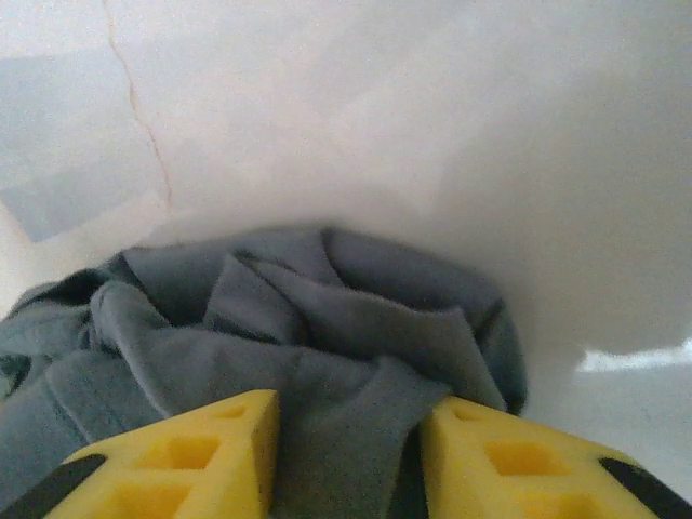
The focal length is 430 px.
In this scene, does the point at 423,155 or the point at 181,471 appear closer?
the point at 181,471

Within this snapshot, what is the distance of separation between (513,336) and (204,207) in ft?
0.346

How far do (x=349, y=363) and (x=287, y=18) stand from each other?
0.252ft

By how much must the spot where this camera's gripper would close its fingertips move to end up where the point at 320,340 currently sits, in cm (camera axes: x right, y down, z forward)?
(-0.7, -1.4, 1.1)

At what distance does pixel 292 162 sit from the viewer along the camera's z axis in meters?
0.113

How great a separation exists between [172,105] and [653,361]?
0.460ft

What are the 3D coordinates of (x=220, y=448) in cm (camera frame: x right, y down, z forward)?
(-2.0, 3.0, 6.7)

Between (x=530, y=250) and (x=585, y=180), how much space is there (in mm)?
18

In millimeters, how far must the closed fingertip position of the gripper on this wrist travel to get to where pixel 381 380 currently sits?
14

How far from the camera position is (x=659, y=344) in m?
0.082

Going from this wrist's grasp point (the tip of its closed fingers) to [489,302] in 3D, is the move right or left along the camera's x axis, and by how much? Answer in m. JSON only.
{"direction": "right", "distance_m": 0.031}

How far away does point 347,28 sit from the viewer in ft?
0.284

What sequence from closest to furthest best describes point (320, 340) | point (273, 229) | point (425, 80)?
point (425, 80)
point (320, 340)
point (273, 229)

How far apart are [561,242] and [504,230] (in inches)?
0.44

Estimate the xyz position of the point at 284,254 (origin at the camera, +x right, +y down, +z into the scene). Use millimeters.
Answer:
(-16, -1, 113)

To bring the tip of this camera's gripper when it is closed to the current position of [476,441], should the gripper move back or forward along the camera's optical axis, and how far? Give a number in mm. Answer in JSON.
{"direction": "back", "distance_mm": 25}

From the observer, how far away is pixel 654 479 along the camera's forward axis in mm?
59

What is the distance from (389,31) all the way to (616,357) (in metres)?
0.081

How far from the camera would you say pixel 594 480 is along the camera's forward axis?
5.9 centimetres

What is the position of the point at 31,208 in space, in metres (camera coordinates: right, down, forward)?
(-0.180, -0.030, 0.243)

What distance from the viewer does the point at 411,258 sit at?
0.329 feet

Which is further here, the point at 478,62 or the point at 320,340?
the point at 320,340

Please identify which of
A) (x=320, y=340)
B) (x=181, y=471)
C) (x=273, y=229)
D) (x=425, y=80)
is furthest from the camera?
(x=273, y=229)

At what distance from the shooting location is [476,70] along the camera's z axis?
0.077m

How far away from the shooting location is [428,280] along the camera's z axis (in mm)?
97

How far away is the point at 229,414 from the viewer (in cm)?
8.0
